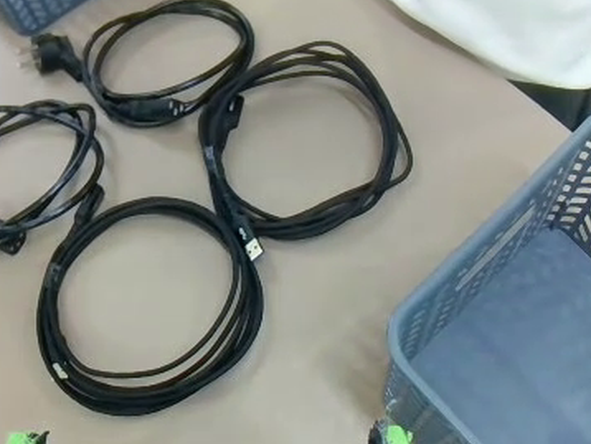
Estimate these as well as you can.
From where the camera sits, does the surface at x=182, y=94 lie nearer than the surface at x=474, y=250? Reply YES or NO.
NO
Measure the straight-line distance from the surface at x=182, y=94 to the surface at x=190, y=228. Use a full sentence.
The 3D distance between the surface at x=182, y=94 and the surface at x=190, y=228 comes to 0.137 m.
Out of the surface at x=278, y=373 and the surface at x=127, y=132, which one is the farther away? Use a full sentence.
Ranking the surface at x=278, y=373 and the surface at x=127, y=132 by depth, the farther comes out as the surface at x=127, y=132.
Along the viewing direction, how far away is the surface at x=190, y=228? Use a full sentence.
From where the picture was taken, the surface at x=190, y=228 is about 0.452 m away.
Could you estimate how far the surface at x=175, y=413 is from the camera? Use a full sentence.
In this image, the depth of the surface at x=175, y=413 is roughly 0.384 m.
